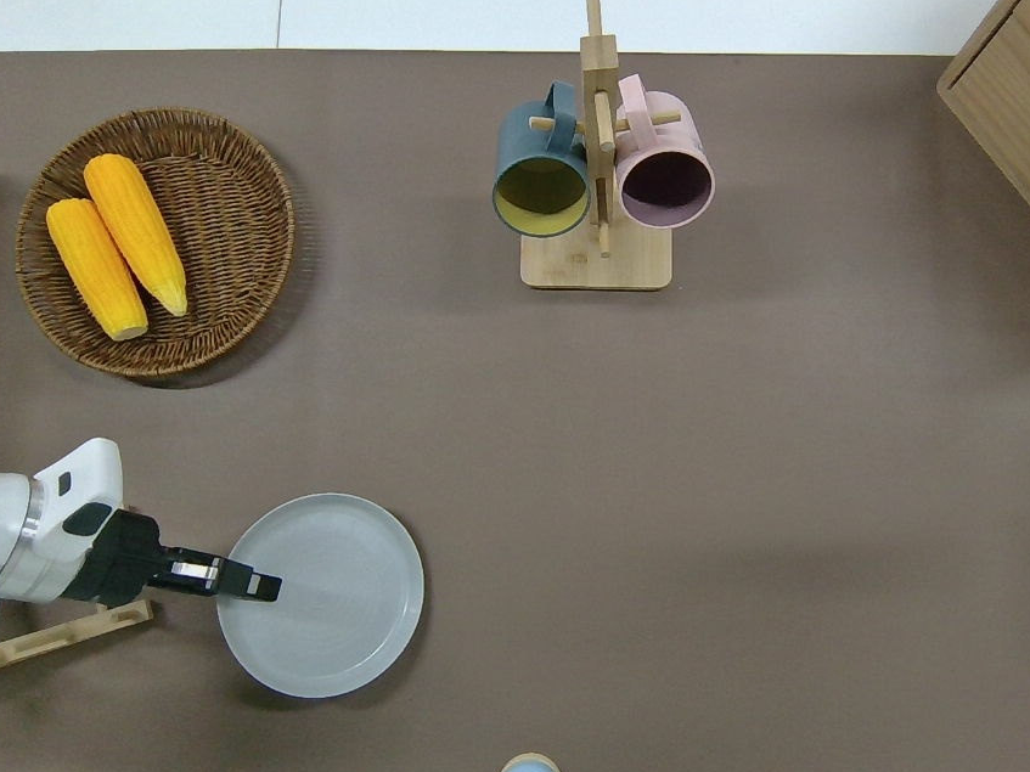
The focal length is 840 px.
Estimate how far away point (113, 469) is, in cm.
62.6
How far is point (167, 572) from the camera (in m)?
0.677
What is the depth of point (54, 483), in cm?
62.7
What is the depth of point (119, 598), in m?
0.663
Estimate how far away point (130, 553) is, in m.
0.657
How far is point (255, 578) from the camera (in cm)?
75.9
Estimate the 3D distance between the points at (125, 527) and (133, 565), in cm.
3.1
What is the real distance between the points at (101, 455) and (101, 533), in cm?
6.6
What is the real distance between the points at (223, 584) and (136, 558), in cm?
6.8
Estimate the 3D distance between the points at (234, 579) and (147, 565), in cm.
6.8
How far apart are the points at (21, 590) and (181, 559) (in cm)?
10.7
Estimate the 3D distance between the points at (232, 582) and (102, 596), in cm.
9.3
